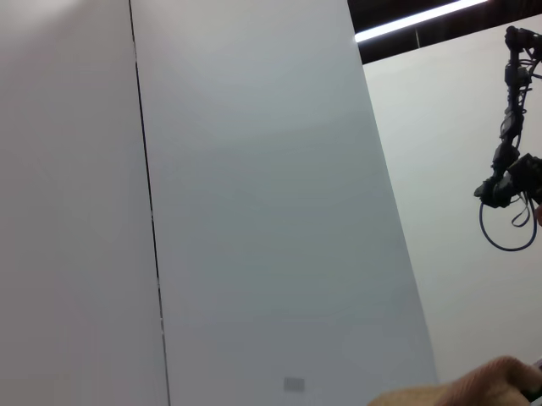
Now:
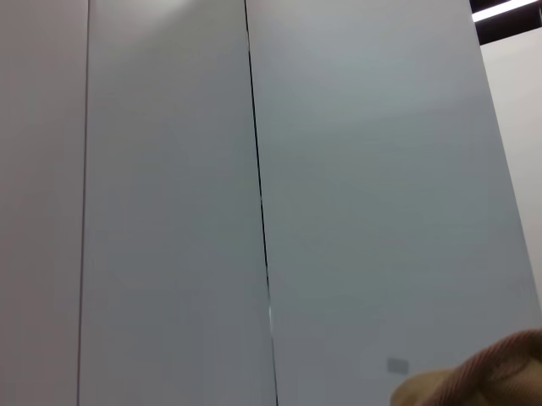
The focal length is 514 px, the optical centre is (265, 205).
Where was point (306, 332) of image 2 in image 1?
[201, 354]
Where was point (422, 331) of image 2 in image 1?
[315, 345]
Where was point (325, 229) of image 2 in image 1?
[219, 246]
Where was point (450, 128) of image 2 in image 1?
[337, 144]
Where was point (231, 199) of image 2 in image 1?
[118, 217]
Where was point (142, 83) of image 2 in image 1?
[11, 92]
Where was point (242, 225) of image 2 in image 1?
[131, 244]
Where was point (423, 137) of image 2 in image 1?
[313, 153]
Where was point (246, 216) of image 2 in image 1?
[135, 234]
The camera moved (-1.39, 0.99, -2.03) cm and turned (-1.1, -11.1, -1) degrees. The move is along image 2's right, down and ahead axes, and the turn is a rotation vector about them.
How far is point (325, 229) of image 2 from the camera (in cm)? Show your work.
Same point in image 1: (219, 246)
Lens distortion: small
With the camera's turn undone = (219, 246) rotated by (1.1, 11.1, 1) degrees = (318, 236)
Shift in x = 318 - 325 = -7 px, too small to triangulate
Depth by eye ≈ 88.3 cm
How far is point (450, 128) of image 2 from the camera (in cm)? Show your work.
Same point in image 1: (337, 144)
Lens distortion: small
With the camera's turn undone = (337, 144) rotated by (1.1, 11.1, 1) degrees = (444, 133)
Shift in x = 444 - 450 = -6 px, too small to triangulate
Depth by eye ≈ 82.9 cm
